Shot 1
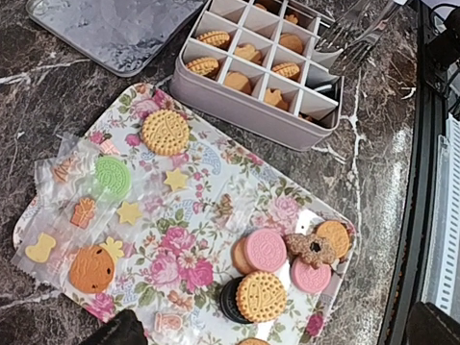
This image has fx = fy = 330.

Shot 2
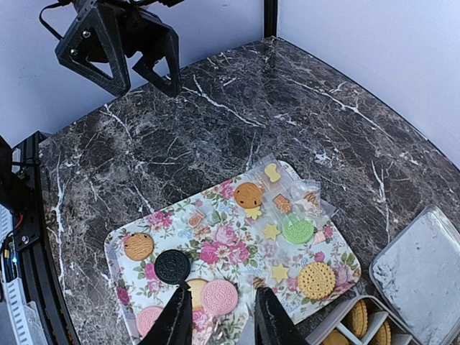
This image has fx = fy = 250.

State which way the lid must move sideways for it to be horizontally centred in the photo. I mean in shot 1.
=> right
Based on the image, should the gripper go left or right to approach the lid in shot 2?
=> right
